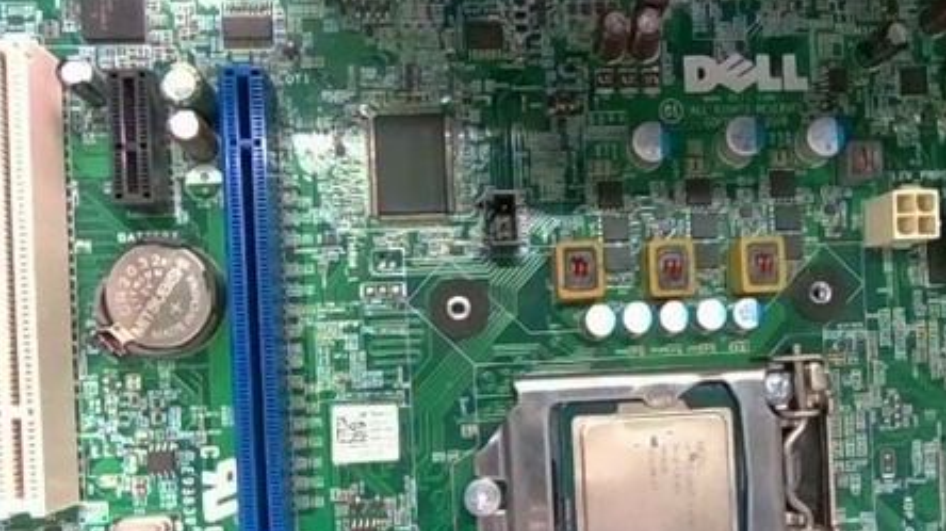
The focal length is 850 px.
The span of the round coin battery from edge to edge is 23 mm.
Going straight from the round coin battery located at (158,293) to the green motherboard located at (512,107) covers 78 mm.
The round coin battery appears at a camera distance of 159 mm.
